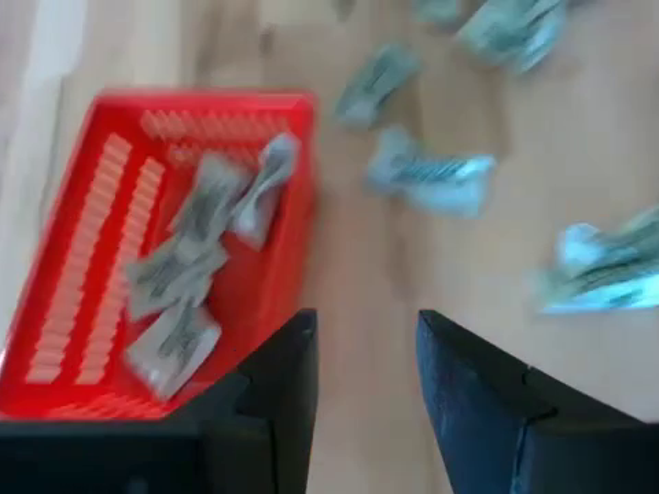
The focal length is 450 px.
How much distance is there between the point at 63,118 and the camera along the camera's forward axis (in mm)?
290

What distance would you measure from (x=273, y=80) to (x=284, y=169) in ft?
0.271

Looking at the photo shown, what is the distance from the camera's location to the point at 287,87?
0.843 feet

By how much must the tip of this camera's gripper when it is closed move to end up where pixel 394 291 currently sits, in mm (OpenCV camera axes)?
(21, 1, 100)

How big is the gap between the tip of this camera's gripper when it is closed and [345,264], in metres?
0.110

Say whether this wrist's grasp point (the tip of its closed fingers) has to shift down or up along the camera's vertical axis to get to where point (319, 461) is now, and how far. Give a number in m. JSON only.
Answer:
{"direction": "down", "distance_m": 0.075}

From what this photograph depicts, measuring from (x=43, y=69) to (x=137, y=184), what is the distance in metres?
0.155

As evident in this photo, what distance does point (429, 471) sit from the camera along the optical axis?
18.4 centimetres

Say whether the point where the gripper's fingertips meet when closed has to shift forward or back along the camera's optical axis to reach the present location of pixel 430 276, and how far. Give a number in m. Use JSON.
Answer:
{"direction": "forward", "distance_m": 0.098}

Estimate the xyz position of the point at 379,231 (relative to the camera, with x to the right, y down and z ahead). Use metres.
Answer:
(0.025, -0.008, 0.219)

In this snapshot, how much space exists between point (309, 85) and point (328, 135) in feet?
0.116

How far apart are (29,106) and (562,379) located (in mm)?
356

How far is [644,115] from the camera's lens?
8.13 inches

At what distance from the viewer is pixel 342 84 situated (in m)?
0.249

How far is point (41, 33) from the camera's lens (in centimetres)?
31.9

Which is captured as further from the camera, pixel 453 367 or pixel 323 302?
pixel 323 302

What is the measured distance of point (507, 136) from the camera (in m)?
0.219

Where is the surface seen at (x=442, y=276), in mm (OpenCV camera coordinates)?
(52, 14, 206)

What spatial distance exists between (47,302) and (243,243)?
0.092 meters

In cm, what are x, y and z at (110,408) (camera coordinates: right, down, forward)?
(-10.0, 7.4, 20.0)

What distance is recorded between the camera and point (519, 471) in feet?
0.194

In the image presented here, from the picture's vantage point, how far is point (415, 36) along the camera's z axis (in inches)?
9.77

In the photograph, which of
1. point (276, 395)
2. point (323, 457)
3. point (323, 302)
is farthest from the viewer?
point (323, 302)

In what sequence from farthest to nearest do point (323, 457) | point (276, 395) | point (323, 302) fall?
1. point (323, 302)
2. point (323, 457)
3. point (276, 395)

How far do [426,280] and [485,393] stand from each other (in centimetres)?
14.0

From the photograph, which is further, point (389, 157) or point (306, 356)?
point (389, 157)

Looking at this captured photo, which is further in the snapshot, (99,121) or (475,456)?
(99,121)
